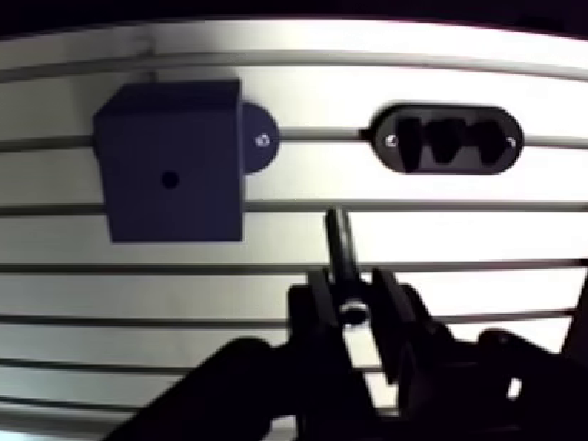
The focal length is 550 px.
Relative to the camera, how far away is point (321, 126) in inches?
13.52

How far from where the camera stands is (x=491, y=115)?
1.097 feet

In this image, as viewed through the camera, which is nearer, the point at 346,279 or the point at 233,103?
the point at 346,279

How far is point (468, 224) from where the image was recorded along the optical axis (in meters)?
0.380

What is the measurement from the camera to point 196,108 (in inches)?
10.62

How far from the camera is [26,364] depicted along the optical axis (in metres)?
0.432

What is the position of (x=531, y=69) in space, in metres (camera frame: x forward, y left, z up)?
(0.335, -0.160, 0.101)

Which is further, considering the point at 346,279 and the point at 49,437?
the point at 49,437

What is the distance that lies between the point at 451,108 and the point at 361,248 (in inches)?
4.61

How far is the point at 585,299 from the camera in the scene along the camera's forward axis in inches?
63.58

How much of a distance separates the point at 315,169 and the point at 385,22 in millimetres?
106

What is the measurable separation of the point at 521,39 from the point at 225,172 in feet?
0.686

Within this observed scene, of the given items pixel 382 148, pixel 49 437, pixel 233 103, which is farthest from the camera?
pixel 49 437

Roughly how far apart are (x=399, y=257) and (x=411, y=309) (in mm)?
243

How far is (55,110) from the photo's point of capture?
1.075ft

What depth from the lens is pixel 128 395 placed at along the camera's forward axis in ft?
1.466

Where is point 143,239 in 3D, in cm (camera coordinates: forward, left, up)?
(29.6, 8.3, -1.1)

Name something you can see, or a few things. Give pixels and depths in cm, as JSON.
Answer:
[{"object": "black oval holder", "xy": [447, 138], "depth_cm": 31.5}, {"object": "dark blue block", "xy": [168, 162], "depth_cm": 27.7}]
